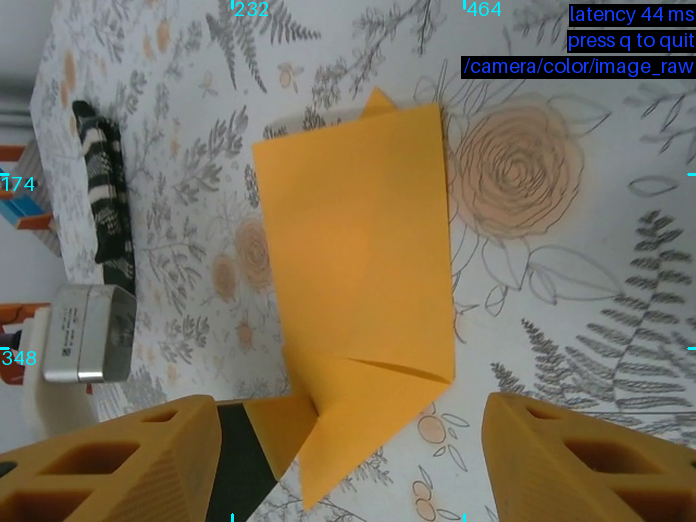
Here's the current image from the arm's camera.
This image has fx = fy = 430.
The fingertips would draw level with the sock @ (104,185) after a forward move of 0.286 metres.
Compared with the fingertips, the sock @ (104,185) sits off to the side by 0.211 metres to the left.
